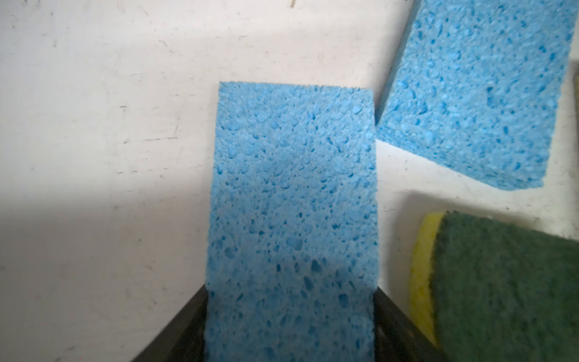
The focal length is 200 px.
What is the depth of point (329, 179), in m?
0.09
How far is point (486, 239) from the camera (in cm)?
7.4
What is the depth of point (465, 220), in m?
0.08
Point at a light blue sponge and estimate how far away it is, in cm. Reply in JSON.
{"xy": [292, 249], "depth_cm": 8.1}
